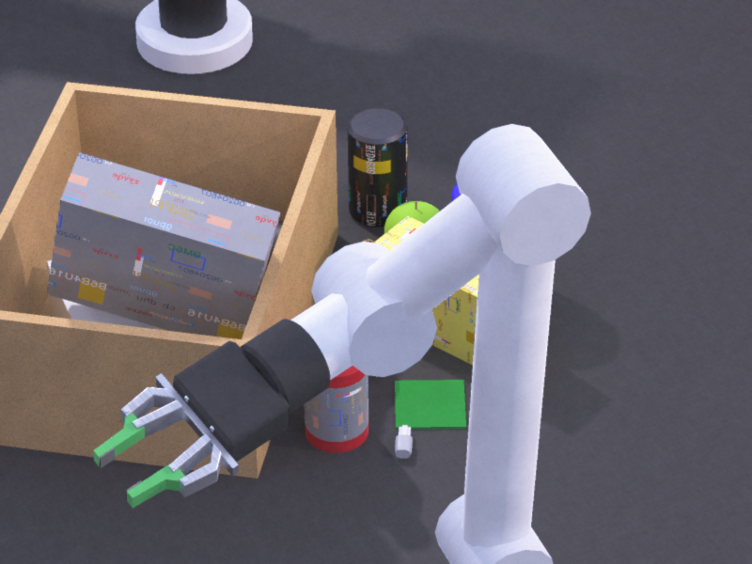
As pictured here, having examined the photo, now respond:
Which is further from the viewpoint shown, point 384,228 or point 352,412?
point 384,228

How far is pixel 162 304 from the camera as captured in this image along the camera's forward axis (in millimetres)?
2532

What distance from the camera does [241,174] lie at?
9.114ft

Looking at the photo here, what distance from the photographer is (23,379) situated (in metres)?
2.494

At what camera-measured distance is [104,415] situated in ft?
8.216

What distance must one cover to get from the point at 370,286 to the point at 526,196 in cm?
18.7

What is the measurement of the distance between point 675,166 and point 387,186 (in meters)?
0.356

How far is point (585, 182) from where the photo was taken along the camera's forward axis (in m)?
2.893

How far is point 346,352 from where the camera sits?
6.735 ft

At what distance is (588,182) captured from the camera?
2.893m

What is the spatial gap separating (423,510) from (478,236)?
563mm

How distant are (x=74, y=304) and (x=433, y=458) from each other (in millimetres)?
405

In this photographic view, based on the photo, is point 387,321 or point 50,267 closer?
point 387,321

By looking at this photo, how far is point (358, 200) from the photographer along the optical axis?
2.813m

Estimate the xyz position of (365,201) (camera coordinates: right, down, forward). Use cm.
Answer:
(-1.2, -9.0, 280.8)

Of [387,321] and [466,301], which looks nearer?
[387,321]

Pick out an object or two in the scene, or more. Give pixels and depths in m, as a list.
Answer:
- can (376,165): 2.773 m
- plug (403,442): 2.538 m

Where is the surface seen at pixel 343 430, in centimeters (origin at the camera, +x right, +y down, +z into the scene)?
(-3.3, 14.9, 252.9)
